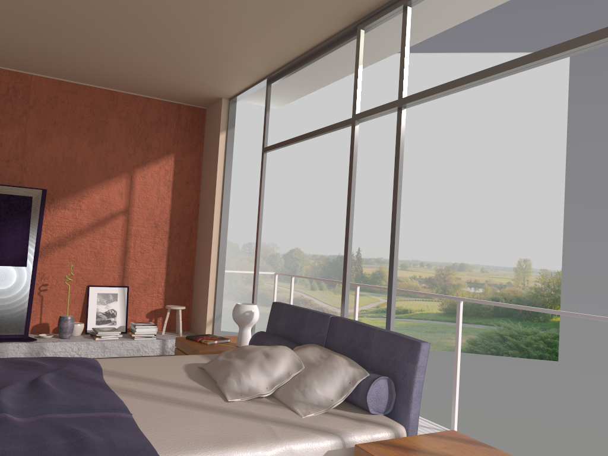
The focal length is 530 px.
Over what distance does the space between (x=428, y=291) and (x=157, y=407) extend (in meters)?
20.7

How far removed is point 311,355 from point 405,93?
188 centimetres

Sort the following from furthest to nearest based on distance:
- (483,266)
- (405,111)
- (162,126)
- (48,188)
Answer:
(483,266)
(162,126)
(48,188)
(405,111)

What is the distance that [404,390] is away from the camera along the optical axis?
2.62 metres

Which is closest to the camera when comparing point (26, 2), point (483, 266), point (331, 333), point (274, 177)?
point (331, 333)

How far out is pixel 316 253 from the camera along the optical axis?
23.1 meters

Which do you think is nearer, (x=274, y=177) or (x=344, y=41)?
(x=344, y=41)

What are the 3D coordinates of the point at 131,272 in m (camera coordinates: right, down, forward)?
(-2.08, 0.54, 6.36)

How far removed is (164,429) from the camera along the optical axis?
220cm

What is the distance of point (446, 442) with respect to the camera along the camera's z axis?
2.27m

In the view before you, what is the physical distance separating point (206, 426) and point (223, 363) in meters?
0.80

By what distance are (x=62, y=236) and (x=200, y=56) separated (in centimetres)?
265

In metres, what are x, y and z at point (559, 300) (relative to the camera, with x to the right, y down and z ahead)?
(10.35, 2.94, 21.31)

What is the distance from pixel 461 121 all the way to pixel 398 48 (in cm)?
1903

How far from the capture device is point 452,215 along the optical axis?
22.2 meters

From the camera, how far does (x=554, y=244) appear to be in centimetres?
2147

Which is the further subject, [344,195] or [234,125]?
[344,195]

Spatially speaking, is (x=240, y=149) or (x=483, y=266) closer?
(x=483, y=266)

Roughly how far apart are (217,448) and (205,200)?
481cm

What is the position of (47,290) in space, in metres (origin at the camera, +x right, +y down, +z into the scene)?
(-2.88, 0.70, 5.91)

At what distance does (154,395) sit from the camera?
8.85ft

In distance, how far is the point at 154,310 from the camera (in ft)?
21.3

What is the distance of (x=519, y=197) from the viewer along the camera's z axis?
2181cm
